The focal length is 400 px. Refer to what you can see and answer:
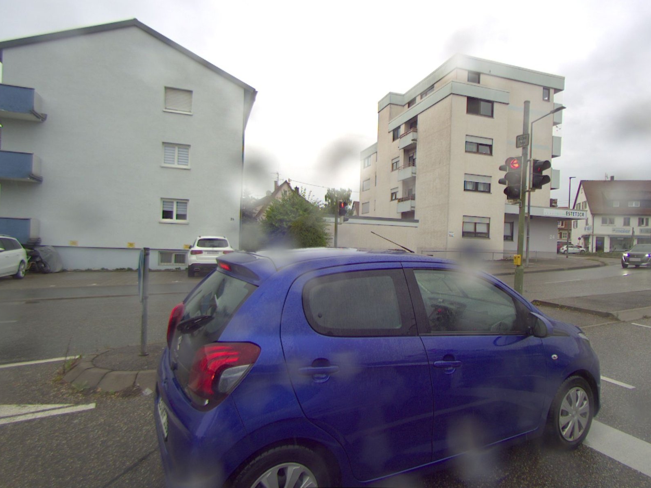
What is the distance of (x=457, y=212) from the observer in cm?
2901

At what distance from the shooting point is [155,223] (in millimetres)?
20029

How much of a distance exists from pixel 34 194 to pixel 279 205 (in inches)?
428

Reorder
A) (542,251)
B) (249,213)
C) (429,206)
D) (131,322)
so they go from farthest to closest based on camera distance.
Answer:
(249,213) > (542,251) > (429,206) > (131,322)

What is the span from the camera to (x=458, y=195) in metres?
29.1

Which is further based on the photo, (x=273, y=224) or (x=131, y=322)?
(x=131, y=322)

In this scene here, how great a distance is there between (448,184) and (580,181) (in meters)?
55.6

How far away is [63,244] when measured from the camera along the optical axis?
19.0 metres

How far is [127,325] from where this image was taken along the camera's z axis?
1956cm

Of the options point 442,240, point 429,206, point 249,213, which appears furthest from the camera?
point 249,213

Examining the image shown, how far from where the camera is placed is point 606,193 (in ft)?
216

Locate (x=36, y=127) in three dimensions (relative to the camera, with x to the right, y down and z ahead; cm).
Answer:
(-1280, -496, 1863)

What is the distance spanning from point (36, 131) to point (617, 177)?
270ft

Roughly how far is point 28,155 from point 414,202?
83.5 ft

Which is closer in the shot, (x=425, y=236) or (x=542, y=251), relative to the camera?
(x=425, y=236)

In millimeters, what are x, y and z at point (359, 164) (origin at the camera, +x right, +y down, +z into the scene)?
(4410, -9916, 51803)

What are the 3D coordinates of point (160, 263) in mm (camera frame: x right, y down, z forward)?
(-8052, 923, 20165)

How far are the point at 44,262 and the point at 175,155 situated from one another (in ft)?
23.8

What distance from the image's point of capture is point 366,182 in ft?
163

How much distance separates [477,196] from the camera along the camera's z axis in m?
29.5

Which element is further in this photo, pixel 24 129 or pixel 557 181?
pixel 557 181

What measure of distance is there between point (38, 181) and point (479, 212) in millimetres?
26674

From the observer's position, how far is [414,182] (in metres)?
33.4
